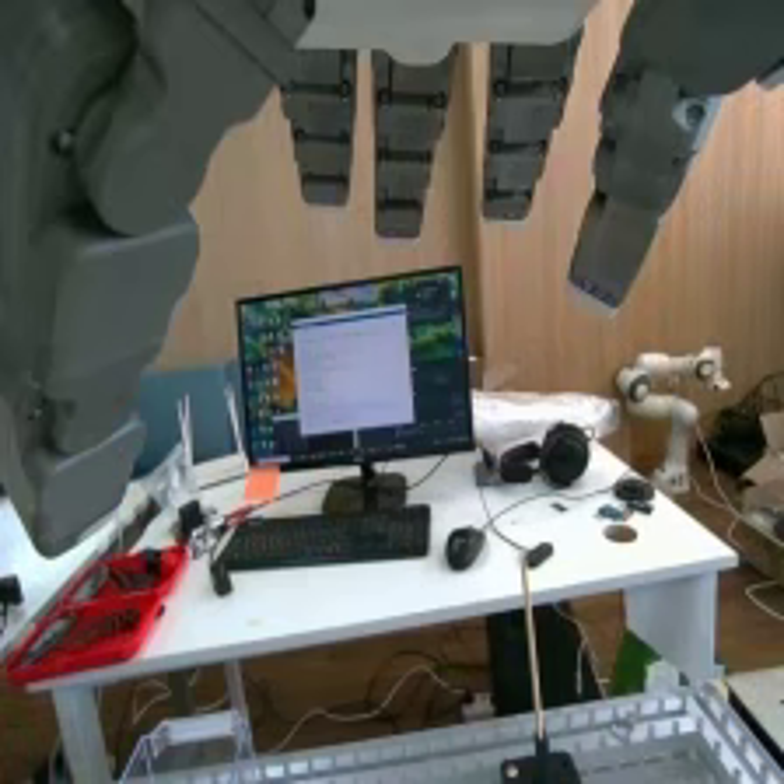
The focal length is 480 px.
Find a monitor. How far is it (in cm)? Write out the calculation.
Location: (355, 376)
Edges: (247, 403), (467, 382)
Apparent size = √((467 - 247)² + (403 - 382)²) = 221 px
Real size ≈ 52.5 cm
Depth = focal length · real size / apparent size = 480 · 52.5 / 221 = 114.0 cm
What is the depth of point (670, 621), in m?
0.831
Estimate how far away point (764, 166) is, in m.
2.673
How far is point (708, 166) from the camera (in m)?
2.649
